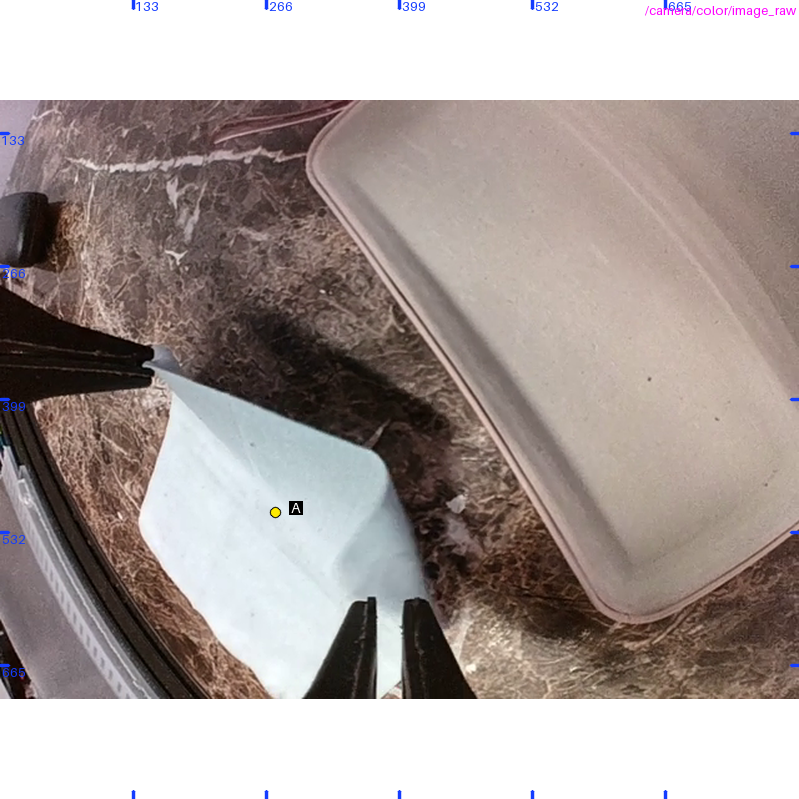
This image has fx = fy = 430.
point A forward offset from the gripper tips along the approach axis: 4.9cm
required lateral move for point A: left
